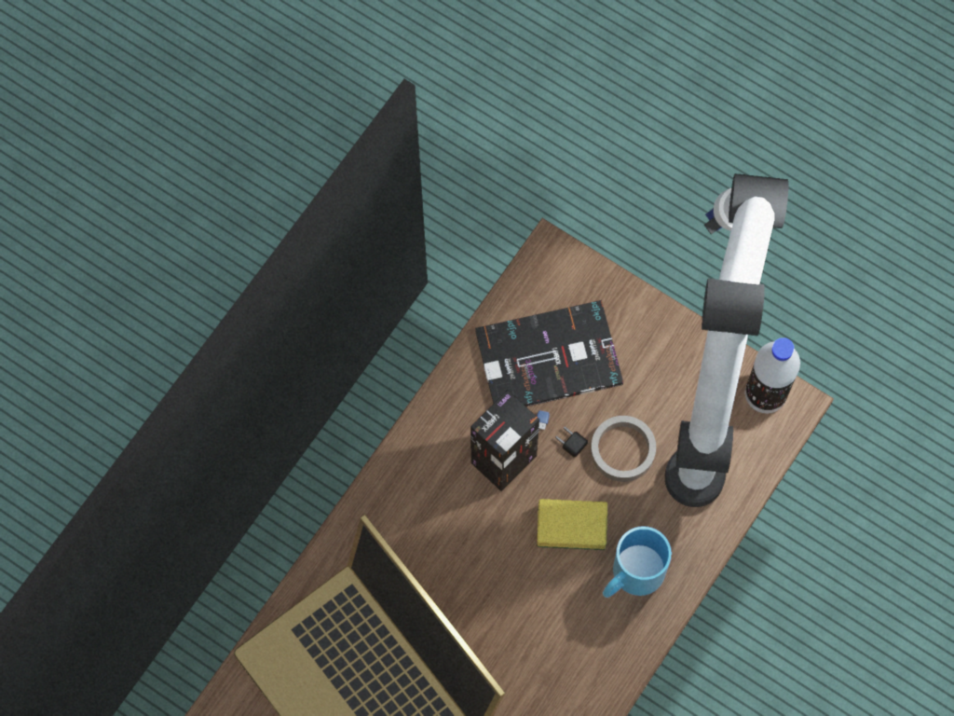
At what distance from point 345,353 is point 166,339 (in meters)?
0.401

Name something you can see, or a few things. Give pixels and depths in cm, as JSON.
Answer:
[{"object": "box", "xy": [504, 440], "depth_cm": 319.6}]

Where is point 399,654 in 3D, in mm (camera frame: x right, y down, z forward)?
(-112, 428, 3275)

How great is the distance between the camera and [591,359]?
341.7 centimetres

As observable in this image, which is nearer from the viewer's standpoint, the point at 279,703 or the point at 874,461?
the point at 279,703

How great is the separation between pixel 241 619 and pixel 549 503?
0.868m

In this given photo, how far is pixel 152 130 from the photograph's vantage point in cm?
428.2

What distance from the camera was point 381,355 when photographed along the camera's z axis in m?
4.136

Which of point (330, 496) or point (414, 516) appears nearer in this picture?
point (414, 516)

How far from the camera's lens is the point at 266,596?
399.3 centimetres

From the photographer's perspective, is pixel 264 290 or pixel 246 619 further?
pixel 246 619

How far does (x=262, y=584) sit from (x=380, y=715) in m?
0.799

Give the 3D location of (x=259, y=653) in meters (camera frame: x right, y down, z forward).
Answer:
(-0.314, 0.425, 3.277)

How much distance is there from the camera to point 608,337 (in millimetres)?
3428

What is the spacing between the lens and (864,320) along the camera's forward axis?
4.156 m

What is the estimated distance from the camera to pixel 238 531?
398.0cm

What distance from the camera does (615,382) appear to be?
3405 mm

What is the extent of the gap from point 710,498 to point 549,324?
1.187ft
